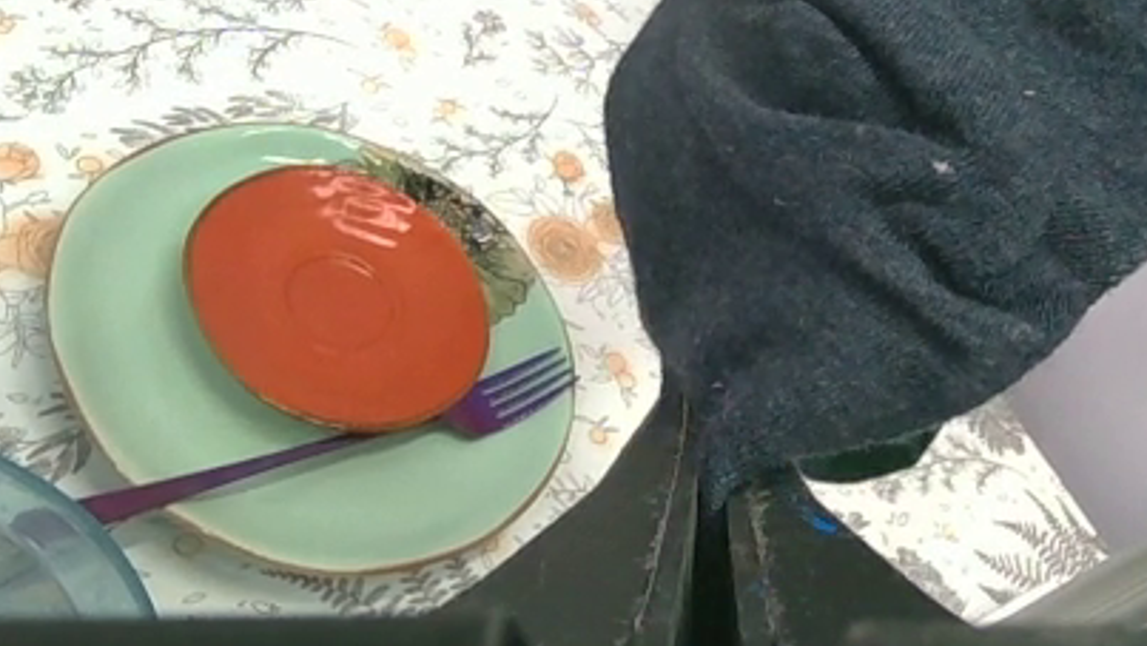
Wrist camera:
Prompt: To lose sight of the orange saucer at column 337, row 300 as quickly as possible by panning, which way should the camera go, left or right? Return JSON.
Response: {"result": "right"}

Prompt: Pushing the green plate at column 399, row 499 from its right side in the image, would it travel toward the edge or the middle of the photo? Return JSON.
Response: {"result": "the edge"}

